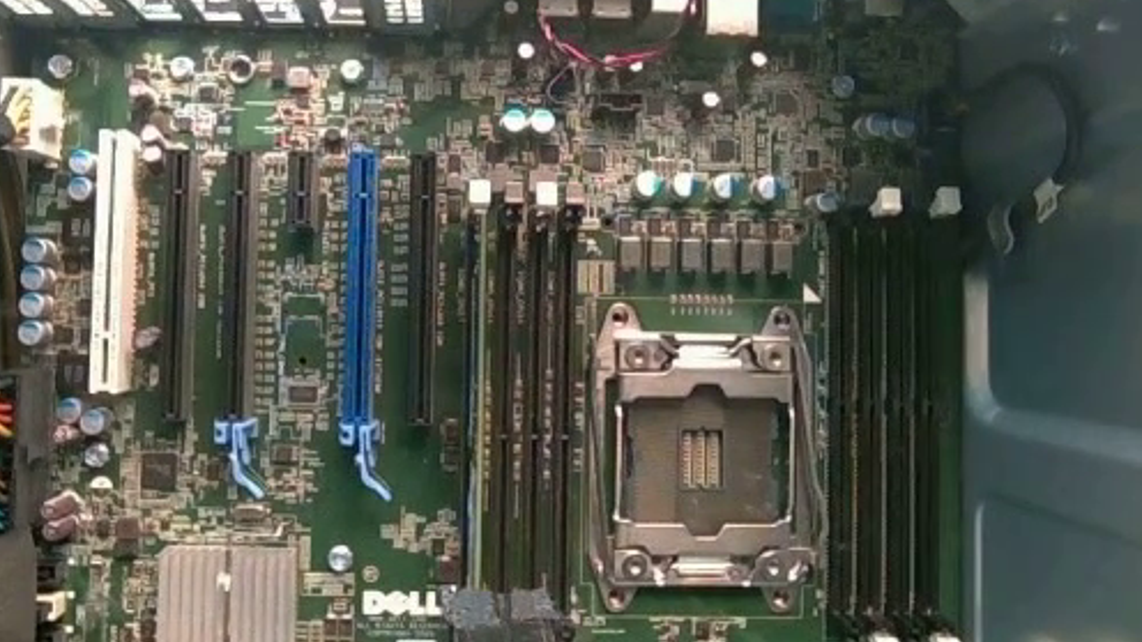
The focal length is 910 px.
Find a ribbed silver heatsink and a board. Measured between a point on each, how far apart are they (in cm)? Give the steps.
Ribbed silver heatsink: at (226, 608), depth ≈ 29.6 cm
Board: at (413, 79), depth ≈ 31.4 cm
Gap across the image ≈ 18.7 cm
Depth gap = 31.4 − 29.6 = 1.8 cm
Total distance = √(gap across the image² + depth gap²) = √(18.7² + 1.8²) = 18.8 cm
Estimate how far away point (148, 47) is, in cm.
31.3
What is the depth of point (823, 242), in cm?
31.3
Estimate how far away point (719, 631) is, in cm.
30.7
